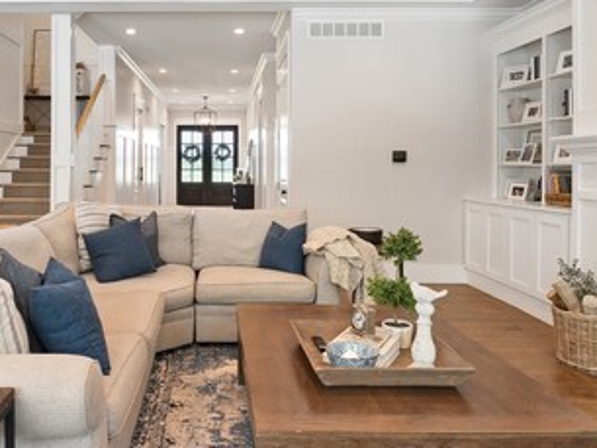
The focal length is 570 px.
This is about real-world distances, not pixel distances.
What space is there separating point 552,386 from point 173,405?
2.03m

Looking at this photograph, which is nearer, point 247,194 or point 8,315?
point 8,315

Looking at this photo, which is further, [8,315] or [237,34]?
[237,34]

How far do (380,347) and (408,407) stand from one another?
32 cm

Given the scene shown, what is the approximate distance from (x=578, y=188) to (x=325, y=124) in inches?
94.1

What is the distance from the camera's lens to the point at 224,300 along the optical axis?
3.59 metres

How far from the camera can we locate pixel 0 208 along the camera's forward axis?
6303mm

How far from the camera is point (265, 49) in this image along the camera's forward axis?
26.1 ft

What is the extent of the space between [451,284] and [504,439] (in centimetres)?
437

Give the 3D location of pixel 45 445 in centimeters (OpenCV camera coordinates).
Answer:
(-70, 60, 153)

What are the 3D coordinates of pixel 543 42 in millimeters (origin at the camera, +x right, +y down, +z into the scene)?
(1969, -1520, 4963)

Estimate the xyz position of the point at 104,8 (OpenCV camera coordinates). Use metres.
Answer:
(-1.90, -2.11, 5.21)

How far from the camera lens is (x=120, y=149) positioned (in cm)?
802

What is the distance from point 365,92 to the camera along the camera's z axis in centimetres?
578

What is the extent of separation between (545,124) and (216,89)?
7724mm

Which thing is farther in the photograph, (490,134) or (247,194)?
(247,194)

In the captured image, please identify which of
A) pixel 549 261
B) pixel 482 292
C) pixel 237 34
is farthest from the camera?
pixel 237 34

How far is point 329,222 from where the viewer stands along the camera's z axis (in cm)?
592

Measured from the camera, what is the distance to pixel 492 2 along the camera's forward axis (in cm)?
554

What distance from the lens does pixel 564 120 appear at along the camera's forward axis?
4966mm

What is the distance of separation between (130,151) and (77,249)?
18.2ft

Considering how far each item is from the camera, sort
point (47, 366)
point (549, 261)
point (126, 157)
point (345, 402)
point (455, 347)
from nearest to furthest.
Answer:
point (47, 366) < point (345, 402) < point (455, 347) < point (549, 261) < point (126, 157)

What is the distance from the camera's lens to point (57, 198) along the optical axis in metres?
5.61
